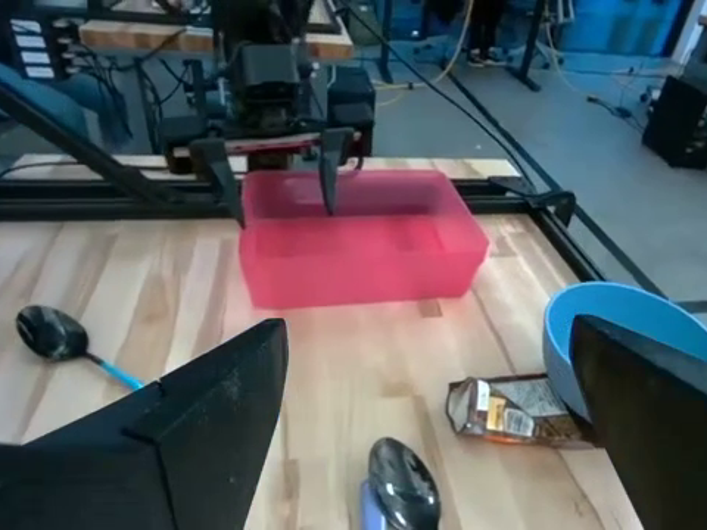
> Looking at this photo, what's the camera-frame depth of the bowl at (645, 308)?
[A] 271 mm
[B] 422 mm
B
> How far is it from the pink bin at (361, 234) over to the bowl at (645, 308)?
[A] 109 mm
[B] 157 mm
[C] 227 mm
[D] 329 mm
D
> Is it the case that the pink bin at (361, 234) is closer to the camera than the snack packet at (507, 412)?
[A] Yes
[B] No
B
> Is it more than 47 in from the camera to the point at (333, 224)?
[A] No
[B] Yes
A
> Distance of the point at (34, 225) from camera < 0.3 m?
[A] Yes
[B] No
B
